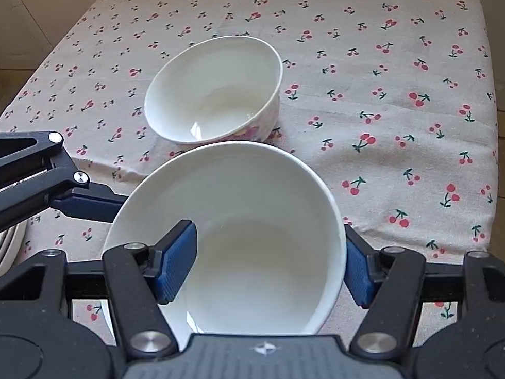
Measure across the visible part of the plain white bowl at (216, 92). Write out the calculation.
Physical size ~ 10.6 cm
Edges: (146, 93), (279, 86)
Apparent size = sqrt((279 - 146)**2 + (93 - 86)**2) = 133 px
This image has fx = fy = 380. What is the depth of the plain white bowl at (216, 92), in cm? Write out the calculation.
Distance = focal length * physical size / apparent size = 380 * 10.6 / 133 = 30.3 cm
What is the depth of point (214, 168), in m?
0.167
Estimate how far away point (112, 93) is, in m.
0.397
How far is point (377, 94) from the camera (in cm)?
30.8
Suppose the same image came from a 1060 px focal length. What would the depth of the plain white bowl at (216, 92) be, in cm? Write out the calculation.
Distance = focal length * physical size / apparent size = 1060 * 10.6 / 133 = 84.5 cm
